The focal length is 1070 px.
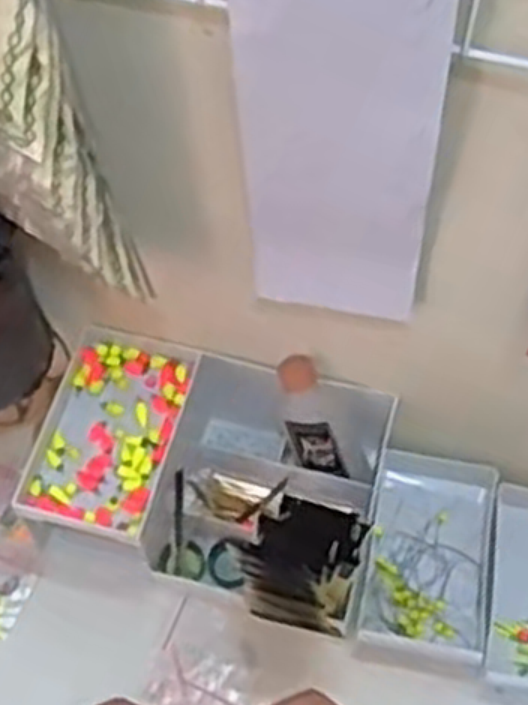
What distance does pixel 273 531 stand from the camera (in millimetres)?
680

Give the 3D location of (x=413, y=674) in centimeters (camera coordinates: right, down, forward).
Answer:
(10.2, 21.8, 74.9)

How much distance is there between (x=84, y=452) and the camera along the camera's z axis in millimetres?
734

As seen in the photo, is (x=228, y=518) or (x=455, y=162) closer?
(x=455, y=162)

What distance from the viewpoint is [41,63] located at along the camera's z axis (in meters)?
0.448

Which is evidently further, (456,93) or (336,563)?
(336,563)

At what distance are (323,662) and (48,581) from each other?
0.201 m

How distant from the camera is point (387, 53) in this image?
0.439m

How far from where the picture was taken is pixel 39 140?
0.475m

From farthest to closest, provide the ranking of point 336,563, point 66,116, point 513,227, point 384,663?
point 384,663 → point 336,563 → point 513,227 → point 66,116

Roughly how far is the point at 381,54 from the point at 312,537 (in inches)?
13.23

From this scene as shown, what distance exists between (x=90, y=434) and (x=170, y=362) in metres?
0.075

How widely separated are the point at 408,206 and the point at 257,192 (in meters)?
0.079

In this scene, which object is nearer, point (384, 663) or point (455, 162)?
point (455, 162)

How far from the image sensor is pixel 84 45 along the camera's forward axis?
21.86 inches

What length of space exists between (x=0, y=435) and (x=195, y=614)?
20.5cm

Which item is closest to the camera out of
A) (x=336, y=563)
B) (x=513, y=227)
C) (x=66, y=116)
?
(x=66, y=116)

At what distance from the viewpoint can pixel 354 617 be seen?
0.722 metres

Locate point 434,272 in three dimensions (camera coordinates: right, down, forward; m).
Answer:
(0.098, -0.046, 0.613)

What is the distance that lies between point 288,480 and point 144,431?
109 millimetres

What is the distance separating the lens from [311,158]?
513mm

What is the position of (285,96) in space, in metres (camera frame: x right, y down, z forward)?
(0.010, -0.116, 0.477)

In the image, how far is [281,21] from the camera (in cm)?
43.6
